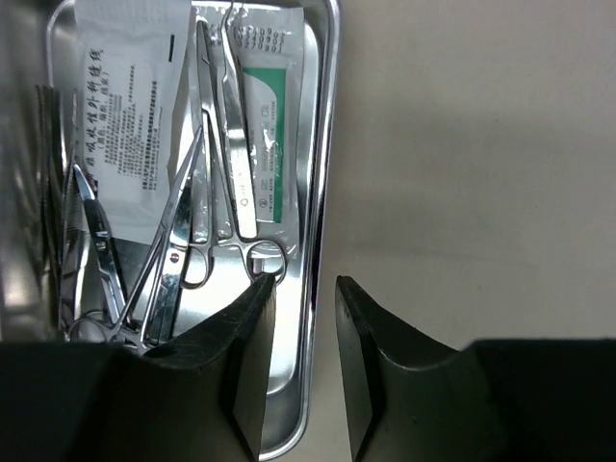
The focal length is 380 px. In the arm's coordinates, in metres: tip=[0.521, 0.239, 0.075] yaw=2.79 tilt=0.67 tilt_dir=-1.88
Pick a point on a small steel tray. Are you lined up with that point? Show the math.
Small steel tray: at (295, 294)
Where the gripper would land, going straight down: (303, 242)
Gap right in the picture ≈ -0.005 m
Gap up in the picture ≈ -0.031 m
Picture right, in the arm's axes = (cos(yaw), sin(yaw)) = (cos(2.79), sin(2.79)) = (-0.939, 0.344)
Picture up, in the arm's axes = (-sin(yaw), cos(yaw)) = (-0.344, -0.939)
Move = gap right × picture right + gap up × picture up = -0.005 × (-0.939, 0.344) + (-0.031) × (-0.344, -0.939) = (0.015, 0.027) m
Target = tip + move = (0.521, 0.239) + (0.015, 0.027) = (0.536, 0.266) m
Length of the move = √(0.015² + 0.027²) = 0.031 m
Lined up (within 0.02 m)? 0.031 ≥ 0.02, so no
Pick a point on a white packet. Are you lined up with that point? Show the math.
White packet: at (131, 38)
Where the gripper would land, going straight down: (303, 242)
Gap right in the picture ≈ -0.087 m
Gap up in the picture ≈ 0.103 m
Picture right, in the arm's axes = (cos(yaw), sin(yaw)) = (cos(2.79), sin(2.79)) = (-0.939, 0.344)
Picture up, in the arm's axes = (-sin(yaw), cos(yaw)) = (-0.344, -0.939)
Move = gap right × picture right + gap up × picture up = -0.087 × (-0.939, 0.344) + 0.103 × (-0.344, -0.939) = (0.046, -0.127) m
Target = tip + move = (0.521, 0.239) + (0.046, -0.127) = (0.567, 0.112) m
Length of the move = √(0.046² + (-0.127)²) = 0.135 m
Lined up (within 0.02 m)? 0.135 ≥ 0.02, so no
